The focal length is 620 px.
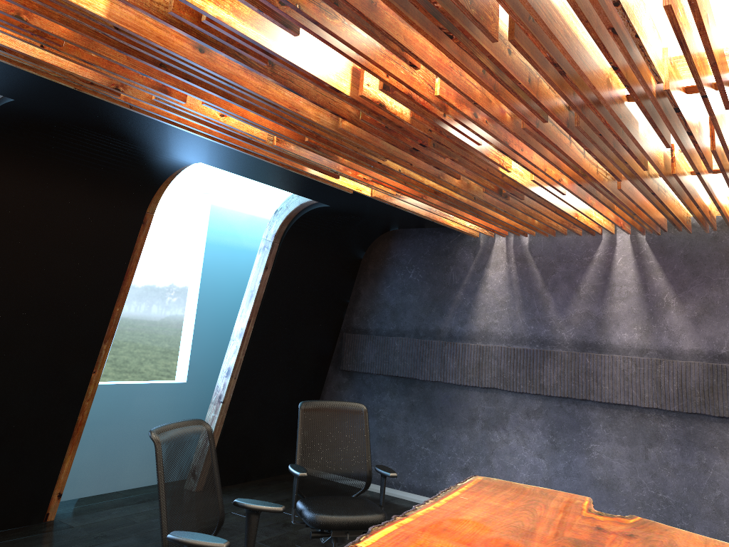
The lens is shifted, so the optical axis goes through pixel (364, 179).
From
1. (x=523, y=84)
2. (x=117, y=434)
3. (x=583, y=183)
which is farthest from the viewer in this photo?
(x=117, y=434)

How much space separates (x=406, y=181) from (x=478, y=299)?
110 inches

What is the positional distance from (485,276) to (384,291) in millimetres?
1374

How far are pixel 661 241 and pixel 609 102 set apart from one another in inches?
144

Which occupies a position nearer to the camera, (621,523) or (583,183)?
(621,523)

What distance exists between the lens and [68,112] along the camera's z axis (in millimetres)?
4160

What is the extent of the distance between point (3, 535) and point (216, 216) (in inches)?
149

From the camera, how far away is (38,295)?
488cm

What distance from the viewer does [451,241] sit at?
24.3 feet

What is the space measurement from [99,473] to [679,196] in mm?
5931

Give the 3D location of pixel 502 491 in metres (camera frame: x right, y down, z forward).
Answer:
(0.91, 2.06, 4.12)

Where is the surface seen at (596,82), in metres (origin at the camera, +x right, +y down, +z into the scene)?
(1.05, -0.44, 2.84)

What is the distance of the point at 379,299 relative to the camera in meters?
7.79

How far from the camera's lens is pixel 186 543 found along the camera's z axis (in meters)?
2.77

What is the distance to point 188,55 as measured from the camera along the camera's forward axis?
2.85 m

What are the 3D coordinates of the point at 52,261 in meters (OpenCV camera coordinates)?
(-2.46, 0.64, 4.91)

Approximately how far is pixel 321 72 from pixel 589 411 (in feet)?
15.8

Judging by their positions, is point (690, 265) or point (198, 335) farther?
point (198, 335)

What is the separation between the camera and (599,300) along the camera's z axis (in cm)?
630

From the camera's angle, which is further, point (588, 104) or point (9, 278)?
point (9, 278)

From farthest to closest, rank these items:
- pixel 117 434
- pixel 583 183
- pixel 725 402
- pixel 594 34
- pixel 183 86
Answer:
1. pixel 117 434
2. pixel 725 402
3. pixel 583 183
4. pixel 183 86
5. pixel 594 34

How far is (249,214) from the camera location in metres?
8.19

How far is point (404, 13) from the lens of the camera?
89.9 inches
